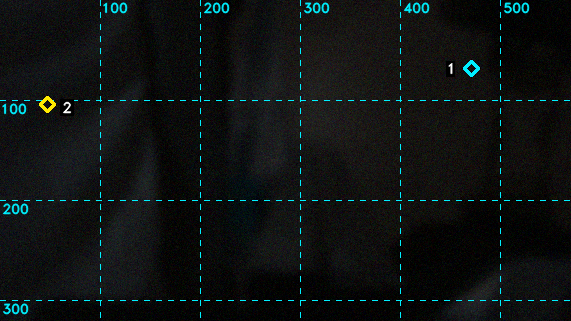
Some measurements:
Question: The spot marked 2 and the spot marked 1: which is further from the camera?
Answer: spot marked 1

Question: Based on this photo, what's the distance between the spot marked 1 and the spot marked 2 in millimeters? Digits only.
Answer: 623

